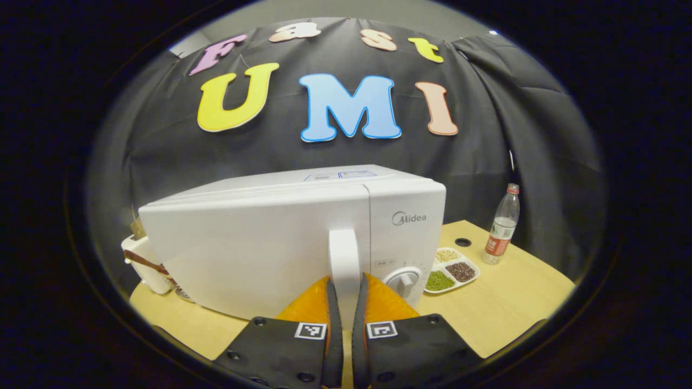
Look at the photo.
Please give distance of point (375, 102) from the microwave at (259, 243). No need to be exact.
Answer:
621 mm
Please give distance of point (297, 244) from the door handle at (344, 254). No need to be exact.
Answer:
48 mm
Please give distance of point (396, 115) from point (423, 161). No need to be exact.
Answer:
227 mm
Please give distance of point (330, 68) from point (230, 123). No need to be exact.
Answer:
428 mm
